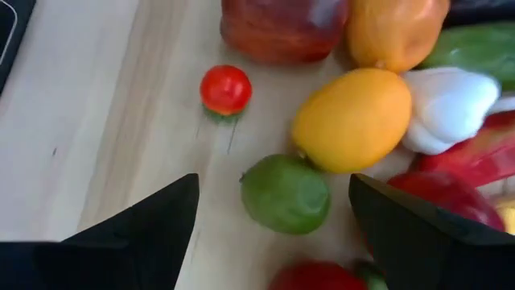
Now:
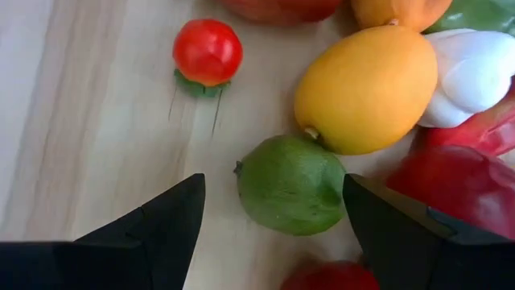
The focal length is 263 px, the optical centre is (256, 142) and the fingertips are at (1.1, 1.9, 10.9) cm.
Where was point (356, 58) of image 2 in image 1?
[337, 96]
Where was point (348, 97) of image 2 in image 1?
[332, 126]
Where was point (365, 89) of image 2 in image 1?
[347, 120]
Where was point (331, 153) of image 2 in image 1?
[318, 170]
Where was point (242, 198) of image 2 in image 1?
[245, 202]
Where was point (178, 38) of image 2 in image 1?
[203, 79]
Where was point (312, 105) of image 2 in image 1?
[301, 132]
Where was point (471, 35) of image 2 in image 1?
[450, 74]
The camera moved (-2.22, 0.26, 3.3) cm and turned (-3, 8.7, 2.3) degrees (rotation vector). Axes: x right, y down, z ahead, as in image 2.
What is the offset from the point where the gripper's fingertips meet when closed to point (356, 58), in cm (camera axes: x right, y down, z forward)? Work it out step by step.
Match in image 1: (337, 96)
Lens distortion: small
Without the rotation = (337, 96) rotated by (3, -8.7, -2.3) degrees = (293, 81)
Disparity in x = 293 - 356 = -63 px
Pixels from centre = 293 - 256 = 37 px
Depth = (focal length × move right - pixels from centre × move ahead) / disparity = (263 × (-2.22) - 37 × 3.3) / (-63) = (-583.86 - 122.1) / (-63) = -705.96 / (-63) = 11.2 cm
Right of the camera = (x - centre x) × depth / focal length = (356 - 256) × 11.2 / 263 = 4.3 cm
Down from the camera = (y - centre y) × depth / focal length = (58 - 142) × 11.2 / 263 = -3.6 cm
From the fingertips = (right, down, depth) - fingertips = (4.3, -3.6, 11.2) - (1.1, 1.9, 10.9) = (3.2, -5.5, 0.3) cm
Is that point where the fingertips would close? no
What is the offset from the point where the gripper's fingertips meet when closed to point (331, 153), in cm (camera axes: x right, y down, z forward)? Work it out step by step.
Match in image 1: (318, 170)
Lens distortion: small
Without the rotation = (318, 170) rotated by (3, -8.7, -2.3) degrees = (278, 154)
Disparity in x = 278 - 331 = -53 px
Pixels from centre = 278 - 256 = 22 px
Depth = (focal length × move right - pixels from centre × move ahead) / disparity = (263 × (-2.22) - 22 × 3.3) / (-53) = (-583.86 - 72.6) / (-53) = -656.46 / (-53) = 12.4 cm
Right of the camera = (x - centre x) × depth / focal length = (331 - 256) × 12.4 / 263 = 3.5 cm
Down from the camera = (y - centre y) × depth / focal length = (153 - 142) × 12.4 / 263 = 0.5 cm
From the fingertips = (right, down, depth) - fingertips = (3.5, 0.5, 12.4) - (1.1, 1.9, 10.9) = (2.4, -1.4, 1.5) cm
Is that point where the fingertips would close? no
